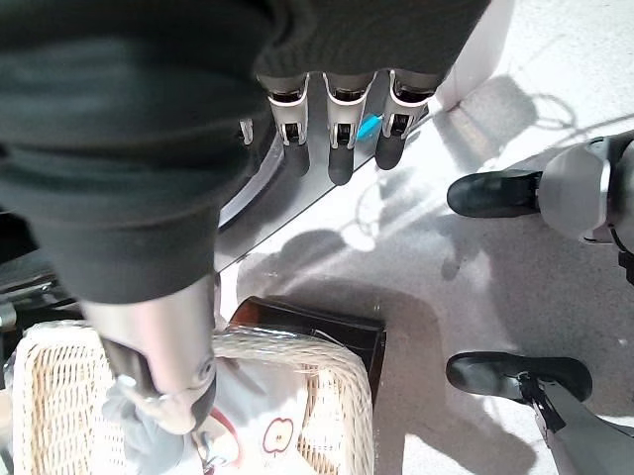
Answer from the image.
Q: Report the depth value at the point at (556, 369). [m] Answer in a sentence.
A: The camera sees the point at (556, 369) at a depth of 0.455 m.
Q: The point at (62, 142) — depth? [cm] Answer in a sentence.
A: From the viewpoint of this photo, the point at (62, 142) is 4.6 cm away.
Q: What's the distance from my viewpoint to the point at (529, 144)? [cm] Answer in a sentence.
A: The range from the camera to the point at (529, 144) is 48.1 cm.
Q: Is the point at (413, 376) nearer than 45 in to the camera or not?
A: Yes.
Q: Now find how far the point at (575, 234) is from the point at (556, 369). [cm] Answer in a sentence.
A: The point at (556, 369) and the point at (575, 234) sit about 27.8 cm from each other.
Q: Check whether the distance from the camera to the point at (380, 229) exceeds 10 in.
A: Yes.
